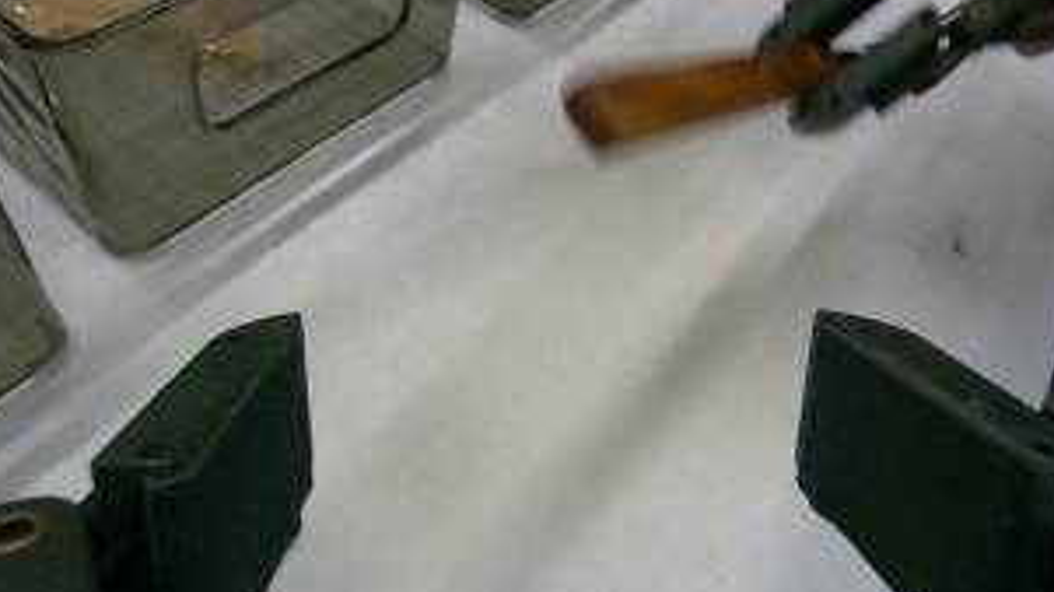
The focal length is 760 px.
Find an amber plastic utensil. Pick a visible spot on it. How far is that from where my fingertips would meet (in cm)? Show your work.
Where the fingertips would meet: pixel (566, 352), depth ≈ 11.2 cm
Amber plastic utensil: pixel (635, 106), depth ≈ 15.4 cm
Forward = object depth - fingertip depth = 15.4 - 11.2 = 4.2 cm
Right of the fingertips ≈ 1.8 cm
Down from the fingertips ≈ -4.7 cm
Straight-line distance = √(forward² + right² + down²) = √(4.2² + 1.8² + (-4.7)²) = 6.6 cm
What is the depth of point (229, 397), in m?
0.08
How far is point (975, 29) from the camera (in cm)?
17.7
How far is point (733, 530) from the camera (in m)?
0.21
